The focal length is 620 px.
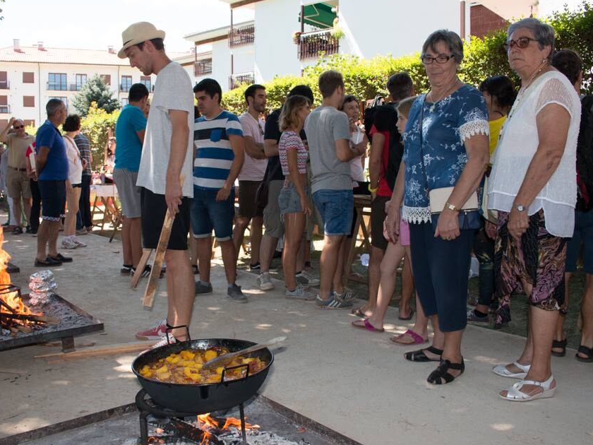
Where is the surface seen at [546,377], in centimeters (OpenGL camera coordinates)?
(149, -93, -375)

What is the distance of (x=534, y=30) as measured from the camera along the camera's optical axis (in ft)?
11.6

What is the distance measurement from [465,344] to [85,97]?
5019 cm

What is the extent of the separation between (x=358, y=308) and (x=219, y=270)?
251 centimetres

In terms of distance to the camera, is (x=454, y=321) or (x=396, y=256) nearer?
(x=454, y=321)

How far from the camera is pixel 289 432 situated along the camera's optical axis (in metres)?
2.68

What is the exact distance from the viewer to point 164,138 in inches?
171

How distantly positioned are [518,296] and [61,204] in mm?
5570

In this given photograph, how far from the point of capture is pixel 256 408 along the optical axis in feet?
9.56

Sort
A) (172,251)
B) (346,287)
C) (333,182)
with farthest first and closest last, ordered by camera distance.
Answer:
1. (346,287)
2. (333,182)
3. (172,251)

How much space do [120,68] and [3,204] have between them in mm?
63178

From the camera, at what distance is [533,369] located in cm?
375

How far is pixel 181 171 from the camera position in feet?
14.0

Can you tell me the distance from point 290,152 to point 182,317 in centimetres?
217

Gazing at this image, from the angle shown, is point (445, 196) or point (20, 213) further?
point (20, 213)

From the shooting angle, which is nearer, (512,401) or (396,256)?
(512,401)

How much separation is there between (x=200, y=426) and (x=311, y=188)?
11.1 ft

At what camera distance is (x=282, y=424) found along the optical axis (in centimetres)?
276

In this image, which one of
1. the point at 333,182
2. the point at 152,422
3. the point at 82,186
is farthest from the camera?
the point at 82,186

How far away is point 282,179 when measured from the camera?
6679 millimetres

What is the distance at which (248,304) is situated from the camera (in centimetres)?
609

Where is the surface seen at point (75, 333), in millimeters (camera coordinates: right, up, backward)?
(-1548, -778, -4280)

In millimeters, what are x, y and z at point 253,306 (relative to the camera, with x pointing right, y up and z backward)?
(-425, -817, -6031)
